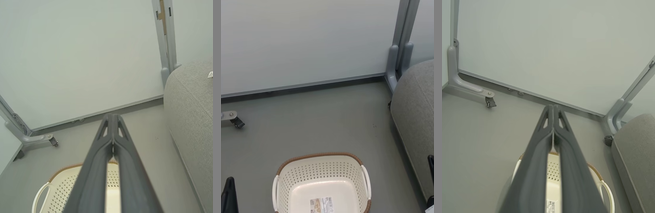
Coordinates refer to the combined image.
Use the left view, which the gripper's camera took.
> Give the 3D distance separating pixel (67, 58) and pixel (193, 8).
62.3 centimetres
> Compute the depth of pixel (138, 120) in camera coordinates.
83.5 centimetres
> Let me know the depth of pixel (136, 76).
78.8 centimetres
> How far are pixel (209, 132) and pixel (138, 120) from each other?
55.9 centimetres
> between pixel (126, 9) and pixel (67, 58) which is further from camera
pixel (67, 58)
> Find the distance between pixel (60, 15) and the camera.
64.3 centimetres
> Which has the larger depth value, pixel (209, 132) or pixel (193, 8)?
pixel (193, 8)
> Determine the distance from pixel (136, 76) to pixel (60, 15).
47.1 centimetres
